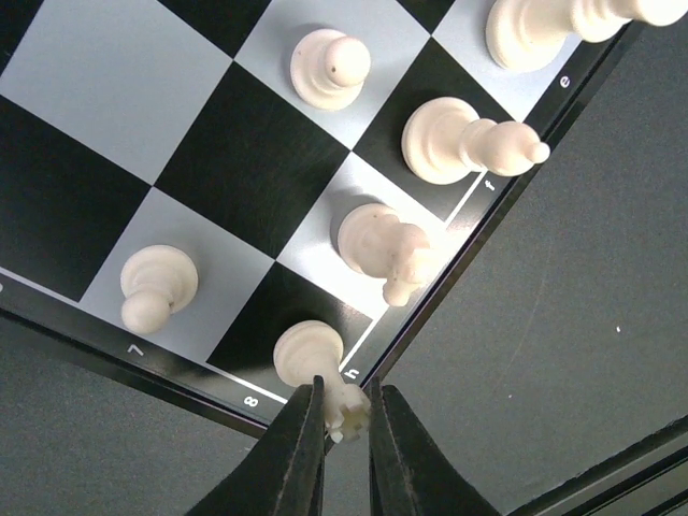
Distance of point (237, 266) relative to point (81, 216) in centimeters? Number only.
3.4

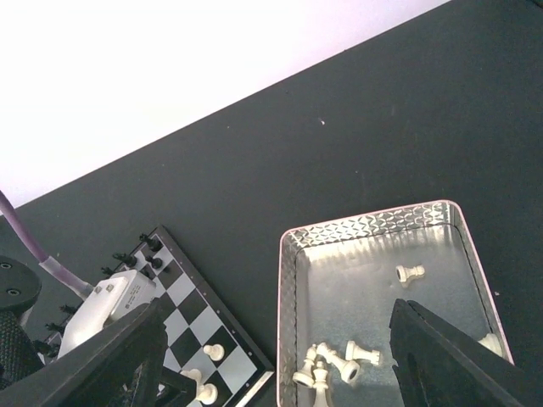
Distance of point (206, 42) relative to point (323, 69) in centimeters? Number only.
20.2

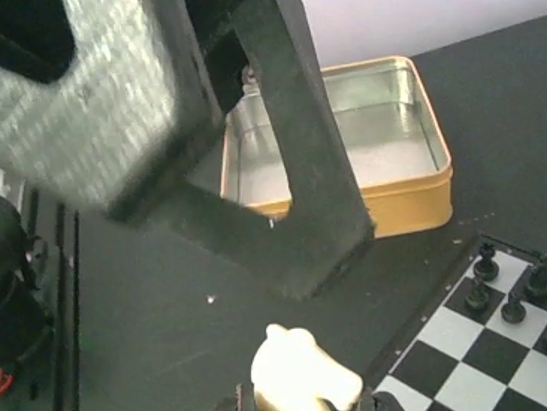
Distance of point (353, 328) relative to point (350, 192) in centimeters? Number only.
33.9

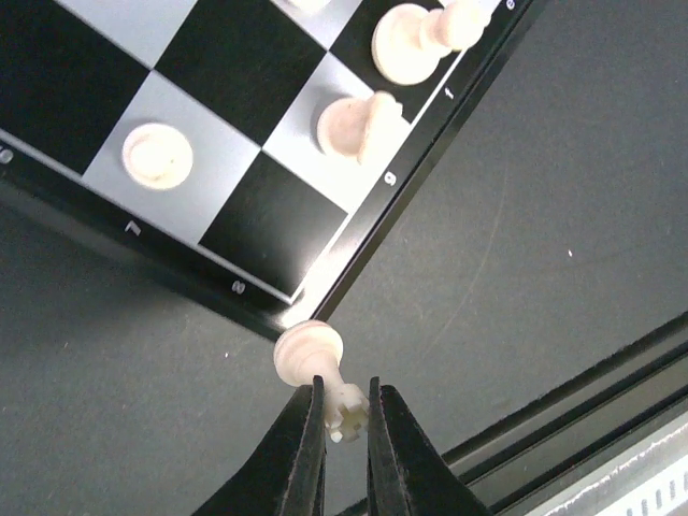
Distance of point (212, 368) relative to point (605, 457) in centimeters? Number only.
21.6

